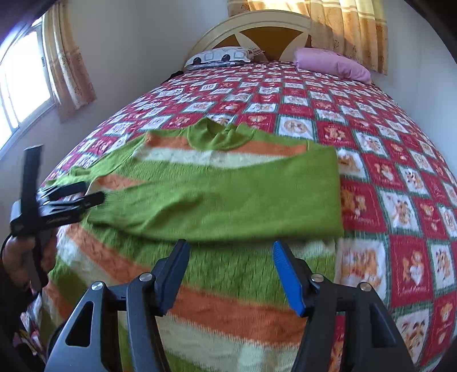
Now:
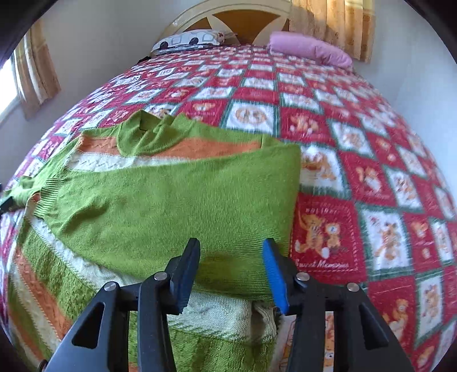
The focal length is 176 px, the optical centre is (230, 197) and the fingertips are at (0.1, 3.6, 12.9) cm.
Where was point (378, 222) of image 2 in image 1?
[392, 199]
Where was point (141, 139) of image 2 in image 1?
[213, 138]
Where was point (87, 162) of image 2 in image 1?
[160, 154]
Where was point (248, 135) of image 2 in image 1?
[296, 141]
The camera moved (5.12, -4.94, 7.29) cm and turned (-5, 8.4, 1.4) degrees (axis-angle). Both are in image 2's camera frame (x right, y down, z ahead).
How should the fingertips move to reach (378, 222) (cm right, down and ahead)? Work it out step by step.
In image 1: (392, 199)
Lens distortion: too large to triangulate
Depth by eye ≈ 14.8 cm
Right of the camera ≈ 16.9 cm
Down from the camera ≈ 2.8 cm
From the fingertips = (right, down, depth) − fingertips = (16.9, 2.8, 14.8) − (0.1, 3.6, 12.9) = (16.8, -0.8, 1.9) cm
Between the fingers? no
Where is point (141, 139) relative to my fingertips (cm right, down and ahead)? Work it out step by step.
In image 1: (213, 138)
Lens distortion: too large to triangulate
Depth by eye ≈ 22.4 cm
Right of the camera ≈ -13.1 cm
Down from the camera ≈ -8.5 cm
From the fingertips = (right, down, depth) − fingertips = (-13.1, -8.5, 22.4) − (0.1, 3.6, 12.9) = (-13.2, -12.1, 9.5) cm
Between the fingers? no
